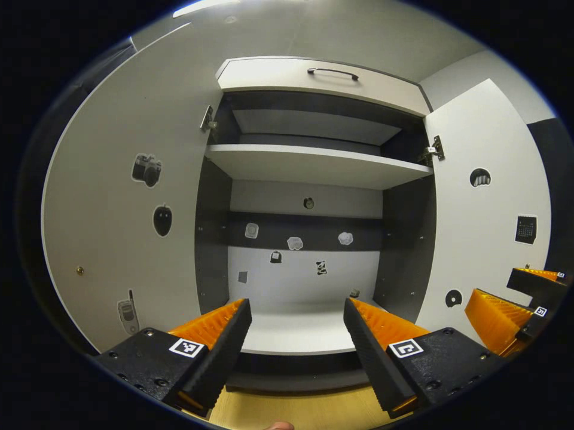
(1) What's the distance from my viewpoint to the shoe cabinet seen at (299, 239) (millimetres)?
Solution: about 554 mm
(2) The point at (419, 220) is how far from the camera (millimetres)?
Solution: about 378 mm
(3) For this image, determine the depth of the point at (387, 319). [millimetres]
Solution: about 93 mm
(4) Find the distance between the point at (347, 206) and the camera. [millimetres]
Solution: about 556 mm
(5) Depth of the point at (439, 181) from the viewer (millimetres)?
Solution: about 294 mm
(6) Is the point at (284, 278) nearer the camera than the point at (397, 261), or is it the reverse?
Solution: the point at (397, 261)
